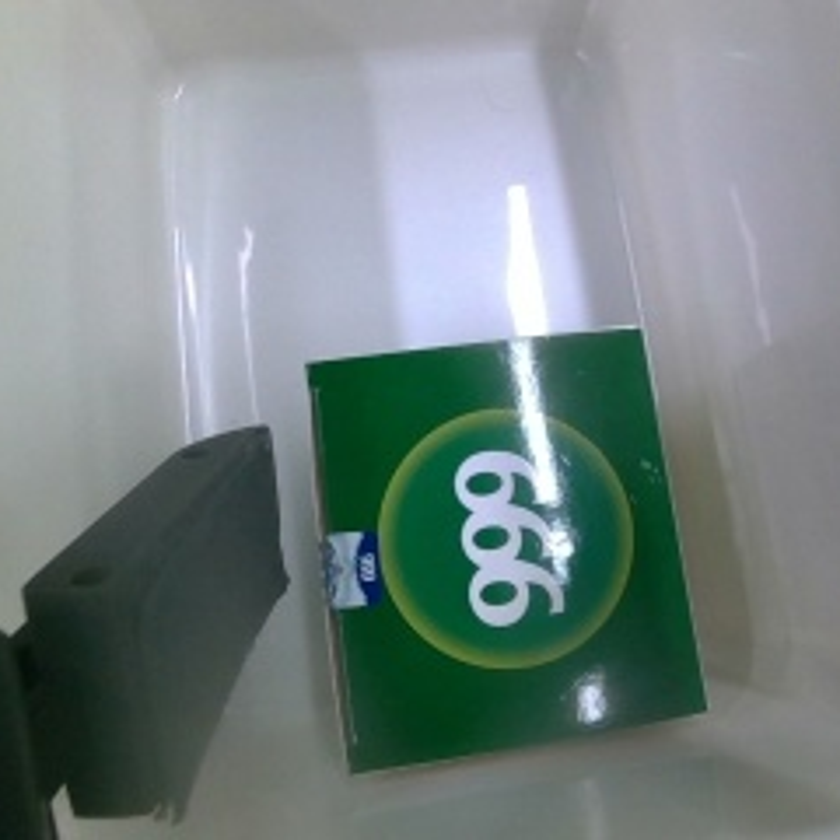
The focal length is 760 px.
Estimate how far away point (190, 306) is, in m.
0.245
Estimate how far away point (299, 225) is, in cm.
25.2
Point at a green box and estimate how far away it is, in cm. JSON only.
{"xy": [516, 642], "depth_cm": 15.9}
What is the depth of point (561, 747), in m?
0.157
